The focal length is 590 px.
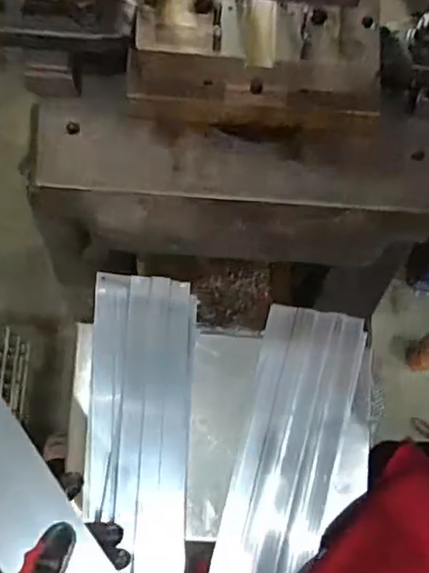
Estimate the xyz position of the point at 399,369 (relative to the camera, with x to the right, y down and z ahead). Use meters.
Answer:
(0.389, 0.174, 1.220)

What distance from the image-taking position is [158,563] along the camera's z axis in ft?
1.80

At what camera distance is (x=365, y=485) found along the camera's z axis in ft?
1.97

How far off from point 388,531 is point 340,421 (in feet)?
0.42

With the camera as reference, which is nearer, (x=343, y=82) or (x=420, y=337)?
(x=343, y=82)

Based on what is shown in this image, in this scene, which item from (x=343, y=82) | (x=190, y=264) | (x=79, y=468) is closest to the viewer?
(x=343, y=82)

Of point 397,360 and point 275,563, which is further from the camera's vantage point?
point 397,360

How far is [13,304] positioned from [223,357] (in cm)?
63.1

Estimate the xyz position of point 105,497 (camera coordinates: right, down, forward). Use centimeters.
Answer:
(-11.1, 21.2, 57.4)

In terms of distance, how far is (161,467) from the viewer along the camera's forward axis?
58.5cm

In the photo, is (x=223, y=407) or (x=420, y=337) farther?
(x=420, y=337)

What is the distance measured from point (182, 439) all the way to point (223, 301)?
0.56m

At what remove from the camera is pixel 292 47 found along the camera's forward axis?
1.707ft

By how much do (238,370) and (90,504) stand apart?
0.691 feet

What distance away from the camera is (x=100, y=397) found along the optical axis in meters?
0.62

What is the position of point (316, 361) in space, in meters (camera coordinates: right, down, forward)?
(0.112, 0.083, 0.641)

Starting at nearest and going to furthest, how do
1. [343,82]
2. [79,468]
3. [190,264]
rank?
[343,82], [79,468], [190,264]

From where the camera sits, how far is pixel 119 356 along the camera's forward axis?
62.3 cm

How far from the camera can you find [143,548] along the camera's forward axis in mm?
553

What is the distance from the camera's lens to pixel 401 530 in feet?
1.78

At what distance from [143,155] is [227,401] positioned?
253 mm

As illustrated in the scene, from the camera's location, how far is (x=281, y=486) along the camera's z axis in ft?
1.96

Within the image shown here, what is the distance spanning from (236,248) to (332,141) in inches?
6.10
